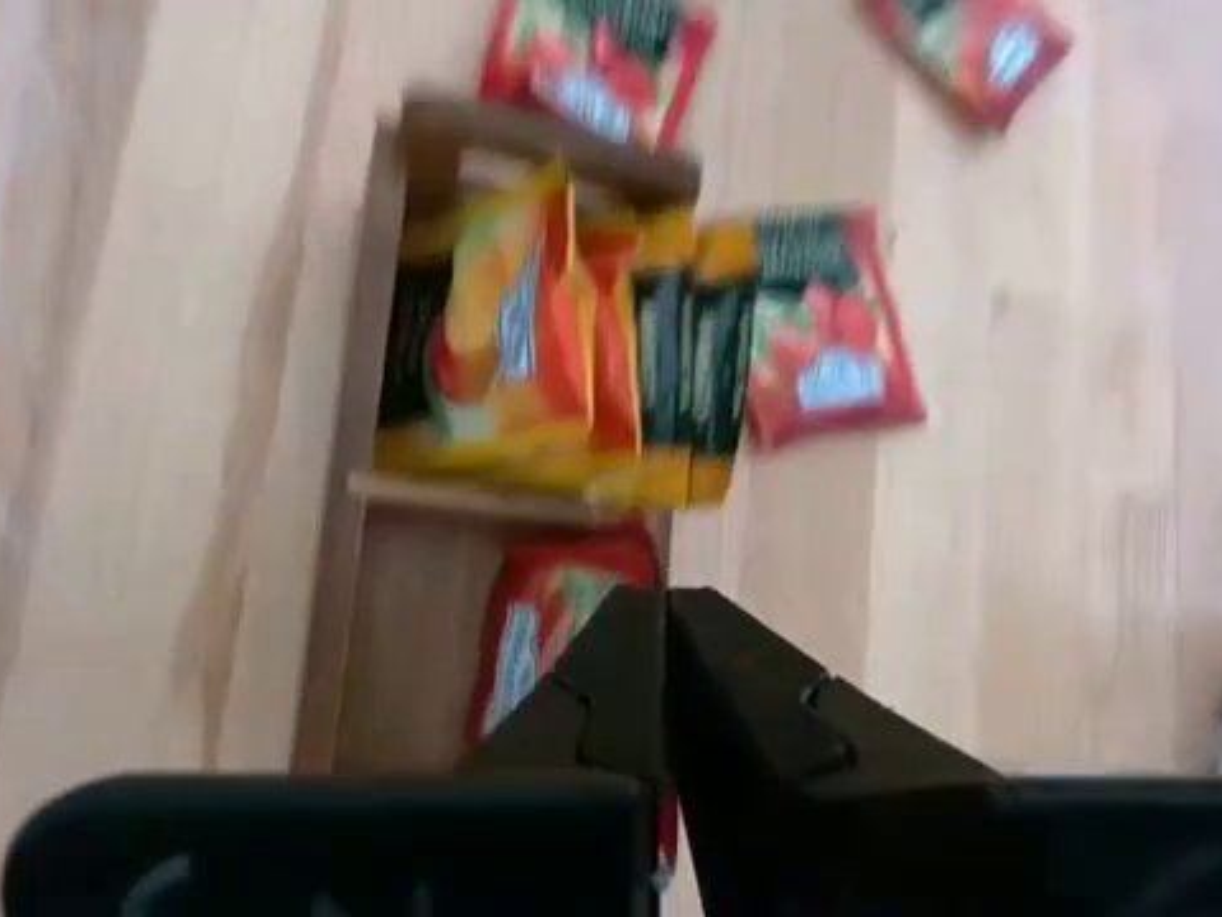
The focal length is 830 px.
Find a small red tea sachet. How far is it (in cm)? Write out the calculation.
Pixel: (833, 373)
Edges: (804, 217), (839, 428)
Span in the image = √((839 - 804)² + (428 - 217)²) = 214 px
Real span ≈ 7.1 cm
Depth = focal length × real span / span in the image = 830 × 7.1 / 214 = 27.5 cm
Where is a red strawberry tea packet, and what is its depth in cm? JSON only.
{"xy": [589, 59], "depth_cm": 24.6}
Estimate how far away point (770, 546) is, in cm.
25.7
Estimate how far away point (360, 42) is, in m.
0.23
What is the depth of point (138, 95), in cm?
21.0
